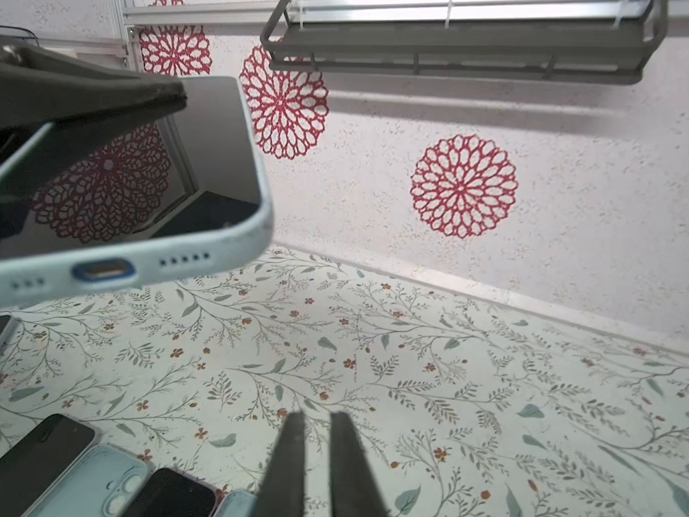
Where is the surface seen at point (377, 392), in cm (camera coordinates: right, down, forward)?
(3.8, 15.3, 42.5)

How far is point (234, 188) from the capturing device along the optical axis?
0.087 m

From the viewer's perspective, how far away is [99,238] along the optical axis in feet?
0.225

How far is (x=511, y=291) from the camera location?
0.634 metres

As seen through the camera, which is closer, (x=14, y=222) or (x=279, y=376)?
(x=14, y=222)

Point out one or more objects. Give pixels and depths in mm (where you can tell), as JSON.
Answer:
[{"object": "dark-screened phone", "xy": [154, 156]}, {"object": "pale blue phone case", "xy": [92, 272], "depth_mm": 66}]

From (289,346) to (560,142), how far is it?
48.6cm

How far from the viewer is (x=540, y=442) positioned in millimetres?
391

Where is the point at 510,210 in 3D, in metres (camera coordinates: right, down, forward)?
(0.274, -0.076, 0.580)

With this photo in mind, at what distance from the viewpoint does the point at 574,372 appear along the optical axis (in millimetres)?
482

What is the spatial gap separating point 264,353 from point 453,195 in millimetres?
404

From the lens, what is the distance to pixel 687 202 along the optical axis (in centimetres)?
49.1

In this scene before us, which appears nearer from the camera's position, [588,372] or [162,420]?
[162,420]

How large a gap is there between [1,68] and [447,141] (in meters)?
0.563

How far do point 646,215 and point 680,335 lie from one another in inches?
7.66

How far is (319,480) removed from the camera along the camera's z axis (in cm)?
33.3

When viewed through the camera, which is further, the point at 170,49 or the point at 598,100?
the point at 170,49

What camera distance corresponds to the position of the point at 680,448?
40.1 centimetres
